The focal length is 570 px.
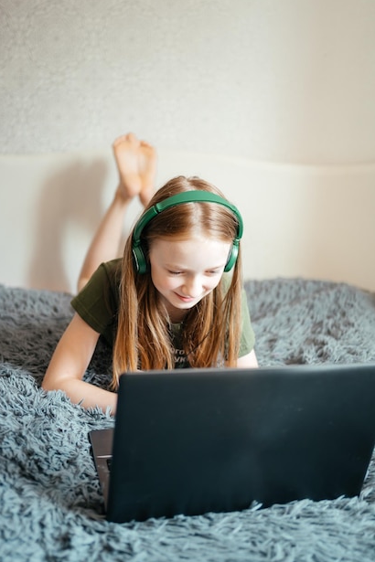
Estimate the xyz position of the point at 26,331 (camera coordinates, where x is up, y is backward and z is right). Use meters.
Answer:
(-0.11, -1.28, -0.36)

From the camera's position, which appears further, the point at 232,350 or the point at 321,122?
the point at 321,122

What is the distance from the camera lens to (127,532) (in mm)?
701

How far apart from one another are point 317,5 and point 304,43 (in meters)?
0.10

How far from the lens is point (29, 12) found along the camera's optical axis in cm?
150

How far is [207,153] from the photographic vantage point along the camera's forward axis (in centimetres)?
169

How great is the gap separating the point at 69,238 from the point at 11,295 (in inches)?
10.3

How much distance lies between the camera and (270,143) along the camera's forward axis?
5.65 ft

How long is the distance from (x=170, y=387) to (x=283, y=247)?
1.20 meters

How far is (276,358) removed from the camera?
128cm

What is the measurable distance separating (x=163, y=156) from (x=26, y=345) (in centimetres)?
72

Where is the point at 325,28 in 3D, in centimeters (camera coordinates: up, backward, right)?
(71, -162, 39)

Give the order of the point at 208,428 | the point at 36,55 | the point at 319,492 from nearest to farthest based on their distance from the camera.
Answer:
the point at 208,428, the point at 319,492, the point at 36,55

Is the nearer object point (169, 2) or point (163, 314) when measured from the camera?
point (163, 314)

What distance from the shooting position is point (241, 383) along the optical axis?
2.11 feet

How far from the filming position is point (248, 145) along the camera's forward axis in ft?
5.62

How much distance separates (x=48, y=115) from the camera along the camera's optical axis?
5.21ft

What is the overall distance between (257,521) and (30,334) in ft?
2.29

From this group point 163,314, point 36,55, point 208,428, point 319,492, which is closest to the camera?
point 208,428

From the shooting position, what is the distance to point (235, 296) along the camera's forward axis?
1.07 metres

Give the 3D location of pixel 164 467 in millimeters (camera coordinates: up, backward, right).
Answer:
(-219, -675, -27)

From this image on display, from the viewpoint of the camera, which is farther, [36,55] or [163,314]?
[36,55]

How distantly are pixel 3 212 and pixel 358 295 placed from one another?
3.30 ft
